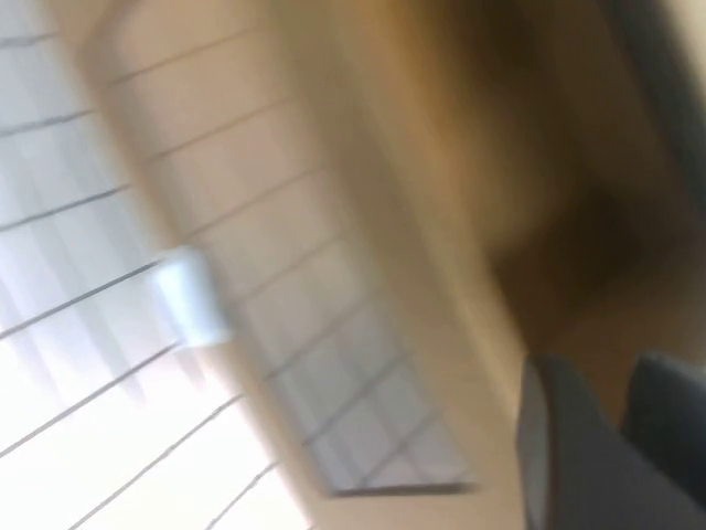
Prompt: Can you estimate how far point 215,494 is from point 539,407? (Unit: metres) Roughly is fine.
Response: Approximately 0.32 metres

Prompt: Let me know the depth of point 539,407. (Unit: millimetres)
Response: Approximately 100 millimetres

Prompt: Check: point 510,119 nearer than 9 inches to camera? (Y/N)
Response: N

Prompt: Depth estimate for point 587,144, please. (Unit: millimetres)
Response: Approximately 333 millimetres

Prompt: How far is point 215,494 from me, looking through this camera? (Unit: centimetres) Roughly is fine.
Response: Approximately 38 centimetres

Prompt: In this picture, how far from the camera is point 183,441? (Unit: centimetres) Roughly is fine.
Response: Approximately 38 centimetres

